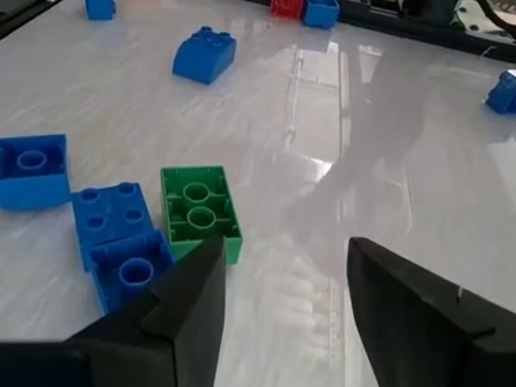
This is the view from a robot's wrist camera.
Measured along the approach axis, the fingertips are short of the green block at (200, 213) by eight centimetres.
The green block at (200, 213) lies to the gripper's left.
